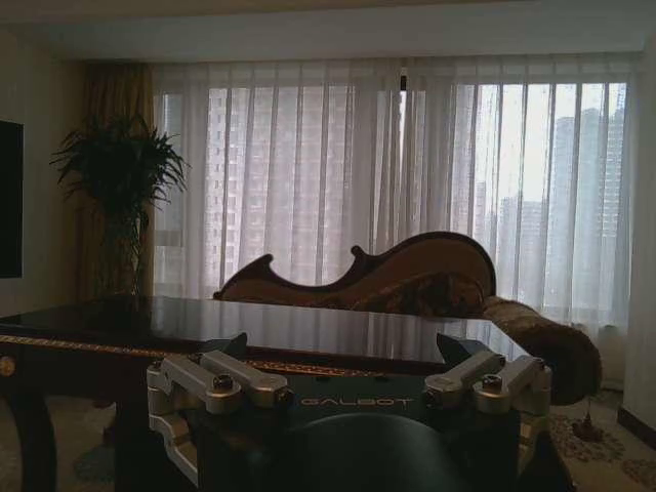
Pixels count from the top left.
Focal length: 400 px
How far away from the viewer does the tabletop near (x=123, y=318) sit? 91.3 cm
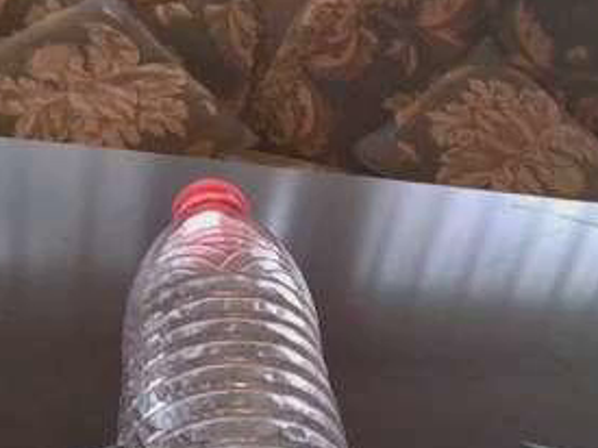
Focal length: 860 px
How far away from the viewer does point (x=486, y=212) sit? 50.1 cm
